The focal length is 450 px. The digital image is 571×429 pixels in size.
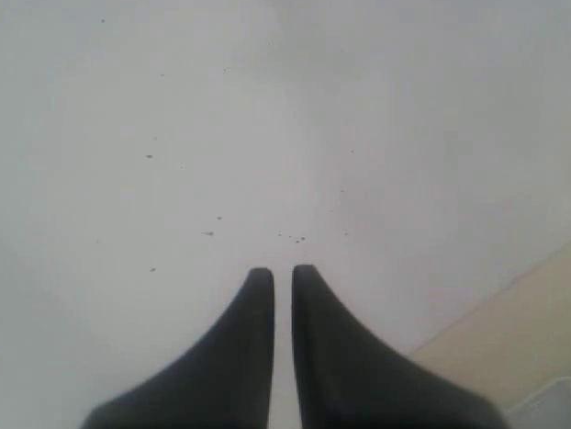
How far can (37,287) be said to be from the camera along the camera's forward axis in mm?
586

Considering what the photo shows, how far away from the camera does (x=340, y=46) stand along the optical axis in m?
0.567

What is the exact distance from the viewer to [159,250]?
615mm

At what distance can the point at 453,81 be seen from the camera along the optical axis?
63.8cm

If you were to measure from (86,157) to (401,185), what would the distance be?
439 millimetres

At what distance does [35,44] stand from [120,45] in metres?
0.084

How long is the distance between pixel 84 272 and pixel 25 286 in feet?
0.235

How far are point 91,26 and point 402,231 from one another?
518 mm

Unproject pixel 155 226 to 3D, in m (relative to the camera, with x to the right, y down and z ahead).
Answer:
(-0.172, 0.016, 0.599)

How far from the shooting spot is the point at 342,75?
23.04 inches

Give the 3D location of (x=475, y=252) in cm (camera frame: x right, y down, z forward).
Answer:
(32.8, 6.4, 79.3)

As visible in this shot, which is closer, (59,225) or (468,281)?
(59,225)

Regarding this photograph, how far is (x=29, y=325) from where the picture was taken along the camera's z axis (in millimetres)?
606

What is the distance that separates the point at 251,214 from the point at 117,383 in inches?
12.87

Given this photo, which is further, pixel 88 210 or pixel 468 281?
pixel 468 281

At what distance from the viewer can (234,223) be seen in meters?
0.631

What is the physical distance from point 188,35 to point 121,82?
0.305ft

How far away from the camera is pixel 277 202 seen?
0.637 metres

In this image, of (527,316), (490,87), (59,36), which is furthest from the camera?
(527,316)

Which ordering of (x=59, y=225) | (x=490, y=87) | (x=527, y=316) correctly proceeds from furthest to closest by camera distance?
(x=527, y=316) > (x=490, y=87) > (x=59, y=225)

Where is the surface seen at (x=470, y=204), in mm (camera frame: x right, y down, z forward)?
(301, -17, 744)

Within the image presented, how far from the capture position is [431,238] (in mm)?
749

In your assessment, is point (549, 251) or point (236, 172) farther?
point (549, 251)
